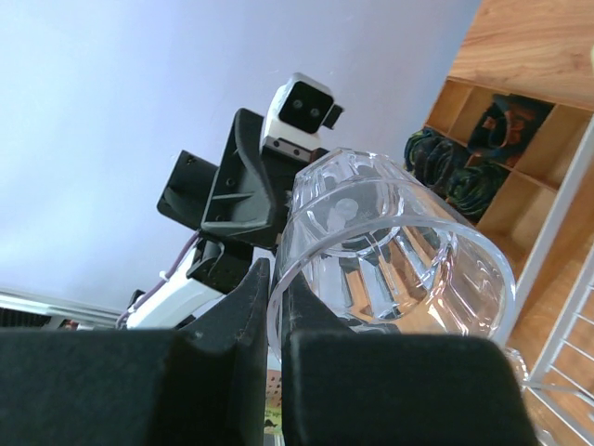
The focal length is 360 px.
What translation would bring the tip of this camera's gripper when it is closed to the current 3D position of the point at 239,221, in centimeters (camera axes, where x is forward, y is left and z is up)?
(9.8, 3.1, 1.9)

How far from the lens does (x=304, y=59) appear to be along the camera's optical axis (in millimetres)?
722

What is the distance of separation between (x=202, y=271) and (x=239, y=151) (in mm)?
200

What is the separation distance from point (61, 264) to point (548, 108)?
0.96 metres

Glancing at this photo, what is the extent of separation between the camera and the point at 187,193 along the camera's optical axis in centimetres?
34.4

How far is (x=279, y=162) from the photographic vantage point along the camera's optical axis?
32.2 cm

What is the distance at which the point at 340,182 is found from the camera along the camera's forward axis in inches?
5.83

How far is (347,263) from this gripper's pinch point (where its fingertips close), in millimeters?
45

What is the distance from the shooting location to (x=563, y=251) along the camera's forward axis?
0.38 metres

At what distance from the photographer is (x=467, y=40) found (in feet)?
2.22

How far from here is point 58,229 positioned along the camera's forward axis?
801 millimetres

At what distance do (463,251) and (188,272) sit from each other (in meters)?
0.35

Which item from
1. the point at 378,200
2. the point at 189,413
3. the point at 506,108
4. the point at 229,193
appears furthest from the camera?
the point at 506,108

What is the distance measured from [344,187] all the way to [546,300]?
0.38 metres

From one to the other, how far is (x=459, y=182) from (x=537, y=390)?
0.26 metres

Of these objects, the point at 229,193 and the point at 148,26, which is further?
the point at 148,26

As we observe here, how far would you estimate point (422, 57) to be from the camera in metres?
0.74

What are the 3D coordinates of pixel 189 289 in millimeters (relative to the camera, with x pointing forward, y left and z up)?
(444, 129, -84)

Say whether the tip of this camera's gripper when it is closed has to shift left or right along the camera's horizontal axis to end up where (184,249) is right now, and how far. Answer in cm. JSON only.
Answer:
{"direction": "left", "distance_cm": 14.3}

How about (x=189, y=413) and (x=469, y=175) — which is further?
(x=469, y=175)

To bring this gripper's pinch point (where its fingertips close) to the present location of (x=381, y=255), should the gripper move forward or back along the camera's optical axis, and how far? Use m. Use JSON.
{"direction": "forward", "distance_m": 0.028}

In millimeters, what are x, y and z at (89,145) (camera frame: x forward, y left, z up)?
(736, 421, 155)

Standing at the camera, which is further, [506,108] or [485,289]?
[506,108]

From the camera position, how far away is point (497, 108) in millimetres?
455

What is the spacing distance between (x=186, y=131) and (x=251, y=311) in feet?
2.38

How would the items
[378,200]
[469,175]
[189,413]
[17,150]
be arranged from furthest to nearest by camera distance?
[17,150] > [469,175] > [378,200] > [189,413]

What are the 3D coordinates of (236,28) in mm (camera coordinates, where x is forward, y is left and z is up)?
(685, 111, 368)
